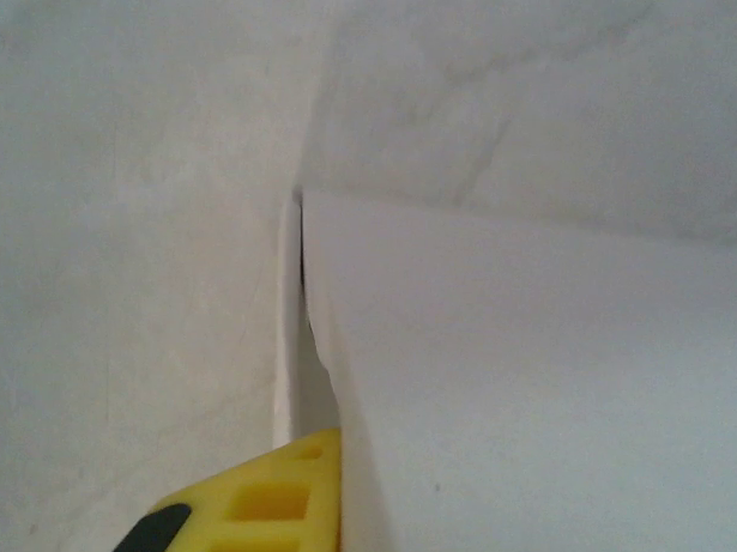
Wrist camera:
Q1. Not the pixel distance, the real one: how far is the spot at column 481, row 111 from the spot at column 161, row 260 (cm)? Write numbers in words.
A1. Fifteen centimetres.

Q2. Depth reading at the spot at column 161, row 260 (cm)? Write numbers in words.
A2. Fifteen centimetres.

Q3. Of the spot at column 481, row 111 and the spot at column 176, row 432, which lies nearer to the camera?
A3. The spot at column 176, row 432.

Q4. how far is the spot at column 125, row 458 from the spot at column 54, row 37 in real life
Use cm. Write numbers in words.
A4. Fifteen centimetres.

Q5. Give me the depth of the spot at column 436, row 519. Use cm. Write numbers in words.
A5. Six centimetres.

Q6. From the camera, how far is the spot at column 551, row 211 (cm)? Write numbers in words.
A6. Twenty-one centimetres.

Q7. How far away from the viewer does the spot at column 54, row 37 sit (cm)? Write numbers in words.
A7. Seventeen centimetres.

